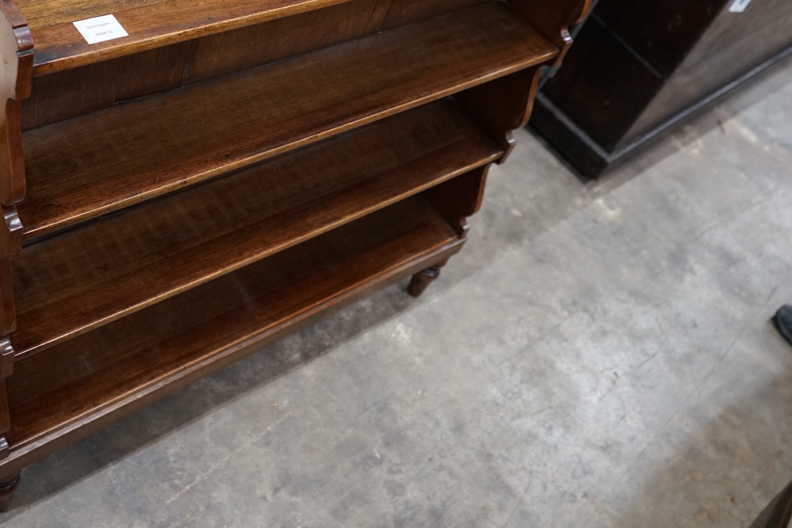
[request] Between the bottom shelf at (215, 325) and the surface at (466, 317), which is at greater depth?
[reply] The surface at (466, 317)
[request] Work out how far the surface at (103, 378) is from the camera's viewpoint. (Unit: feet)
[reply] 6.0 ft
[request] If I drew a straight line from the surface at (103, 378) to the bottom shelf at (215, 325), how long would it be? (Unit: feet)
[reply] 0.7 ft
[request] Work out how far the surface at (294, 102) is from the camera's viewpoint. (Unit: feet)
[reply] 5.6 ft
[request] Give me the depth of the surface at (329, 271). (Unit: feet)
[reply] 6.9 ft
